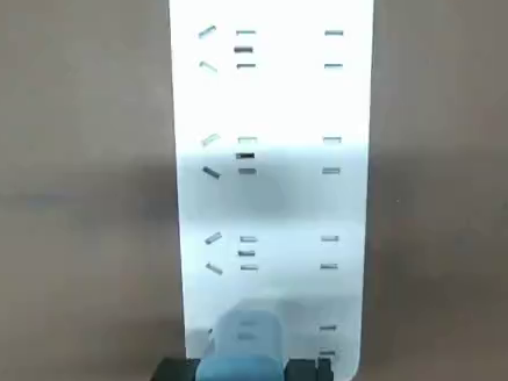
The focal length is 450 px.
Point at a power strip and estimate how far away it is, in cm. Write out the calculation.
Pixel: (272, 31)
Opposite edges: (178, 171), (366, 171)
Span in pixels = 366 - 178 = 188 px
Actual span: about 7.9 cm
Distance = focal length * actual span / span in pixels = 450 * 7.9 / 188 = 18.9 cm
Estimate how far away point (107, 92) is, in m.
0.194
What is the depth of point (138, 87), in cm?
19.5
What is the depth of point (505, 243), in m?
0.219
